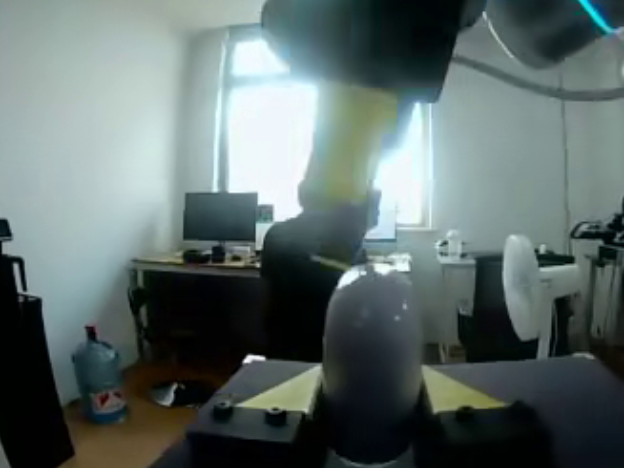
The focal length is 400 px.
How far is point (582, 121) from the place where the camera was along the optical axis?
2.511 meters

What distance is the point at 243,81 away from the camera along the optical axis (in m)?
3.075

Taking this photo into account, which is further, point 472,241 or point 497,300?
point 472,241

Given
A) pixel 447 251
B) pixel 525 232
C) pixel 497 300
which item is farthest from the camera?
pixel 525 232

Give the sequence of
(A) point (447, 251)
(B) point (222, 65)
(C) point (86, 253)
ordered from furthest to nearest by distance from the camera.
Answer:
(B) point (222, 65) > (A) point (447, 251) > (C) point (86, 253)

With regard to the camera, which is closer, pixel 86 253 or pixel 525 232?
pixel 86 253

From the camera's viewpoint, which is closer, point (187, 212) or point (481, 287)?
point (481, 287)

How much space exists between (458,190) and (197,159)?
2.048 meters

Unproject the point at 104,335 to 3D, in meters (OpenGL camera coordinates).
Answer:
(-1.300, -0.621, -2.195)

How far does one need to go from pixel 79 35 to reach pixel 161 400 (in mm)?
2053

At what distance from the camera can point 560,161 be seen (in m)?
2.577

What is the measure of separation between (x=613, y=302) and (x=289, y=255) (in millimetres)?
1879

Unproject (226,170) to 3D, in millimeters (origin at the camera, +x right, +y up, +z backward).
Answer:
(-697, 497, -3157)

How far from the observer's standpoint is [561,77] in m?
2.513

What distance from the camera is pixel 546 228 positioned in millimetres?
2617

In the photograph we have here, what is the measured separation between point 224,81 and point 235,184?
0.863 meters

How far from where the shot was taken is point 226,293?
2.824 metres

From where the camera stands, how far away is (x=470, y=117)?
8.856 ft

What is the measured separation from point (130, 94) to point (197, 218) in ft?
3.276

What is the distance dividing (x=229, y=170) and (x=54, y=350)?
192.9cm

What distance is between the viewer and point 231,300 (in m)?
2.824

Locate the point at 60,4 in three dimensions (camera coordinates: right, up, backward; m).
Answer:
(-1.401, 1.173, -1.574)

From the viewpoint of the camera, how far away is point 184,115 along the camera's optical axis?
121.87 inches
